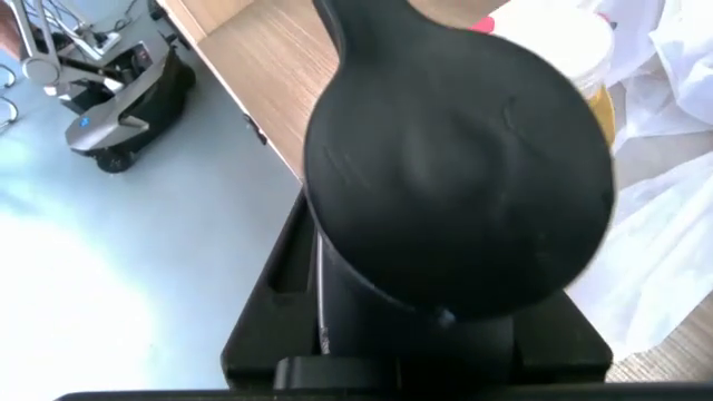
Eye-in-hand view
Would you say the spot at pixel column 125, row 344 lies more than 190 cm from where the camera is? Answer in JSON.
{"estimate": false}
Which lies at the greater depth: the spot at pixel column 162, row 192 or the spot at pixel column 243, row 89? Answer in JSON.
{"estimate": "spot at pixel column 162, row 192"}
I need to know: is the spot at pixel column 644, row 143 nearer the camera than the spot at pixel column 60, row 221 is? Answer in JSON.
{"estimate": true}
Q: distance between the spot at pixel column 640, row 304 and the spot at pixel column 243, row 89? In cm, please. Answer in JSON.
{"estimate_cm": 47.5}
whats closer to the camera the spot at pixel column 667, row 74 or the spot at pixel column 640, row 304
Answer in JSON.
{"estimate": "spot at pixel column 640, row 304"}
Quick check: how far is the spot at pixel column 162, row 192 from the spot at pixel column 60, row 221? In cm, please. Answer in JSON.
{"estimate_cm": 53.1}
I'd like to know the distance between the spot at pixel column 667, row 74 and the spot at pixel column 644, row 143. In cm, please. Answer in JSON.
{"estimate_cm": 5.3}
